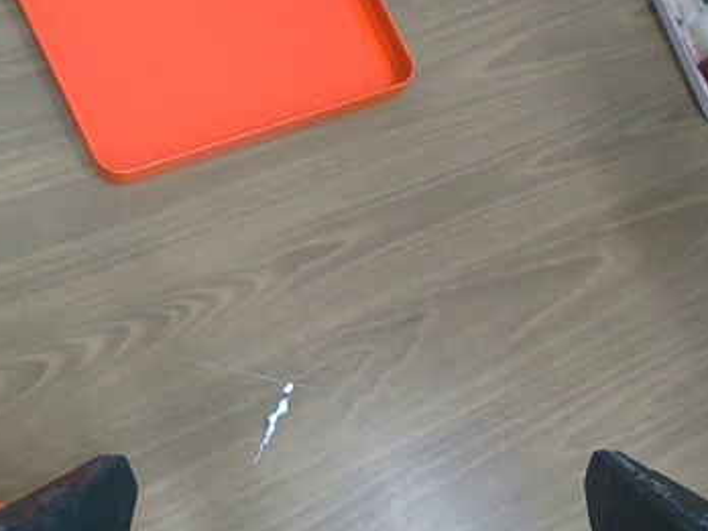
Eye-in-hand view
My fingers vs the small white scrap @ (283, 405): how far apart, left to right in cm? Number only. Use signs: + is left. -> 4.1
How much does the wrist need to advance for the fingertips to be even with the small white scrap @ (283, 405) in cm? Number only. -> 18.1
